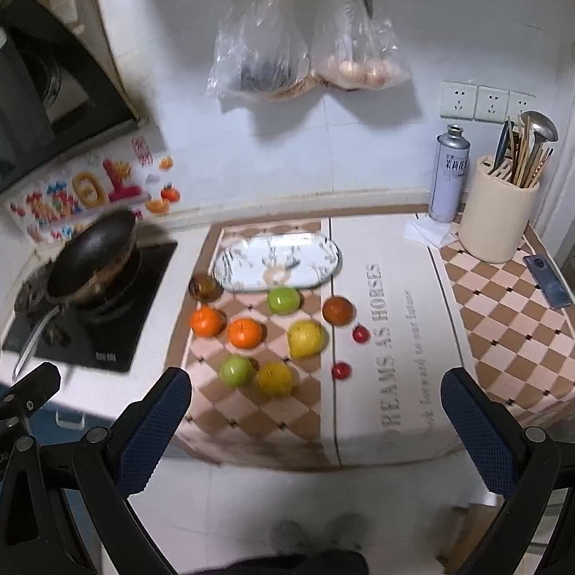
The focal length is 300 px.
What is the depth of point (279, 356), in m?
0.527
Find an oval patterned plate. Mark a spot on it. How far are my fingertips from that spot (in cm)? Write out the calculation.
Where the fingertips would meet: at (318, 366), depth ≈ 12.9 cm
Oval patterned plate: at (318, 264), depth ≈ 65.2 cm
Forward = object depth − fingertip depth = 65.2 − 12.9 = 52.3 cm
Right of the fingertips ≈ 0.4 cm
Down from the fingertips ≈ -7.6 cm
Straight-line distance = √(forward² + right² + down²) = √(52.3² + 0.4² + (-7.6)²) = 52.9 cm
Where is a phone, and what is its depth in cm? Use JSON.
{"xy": [547, 281], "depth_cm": 54.1}
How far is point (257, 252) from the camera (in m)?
0.700
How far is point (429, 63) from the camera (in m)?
0.484
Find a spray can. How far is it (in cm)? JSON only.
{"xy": [450, 174], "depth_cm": 60.7}
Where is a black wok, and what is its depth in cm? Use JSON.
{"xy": [93, 255], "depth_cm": 68.3}
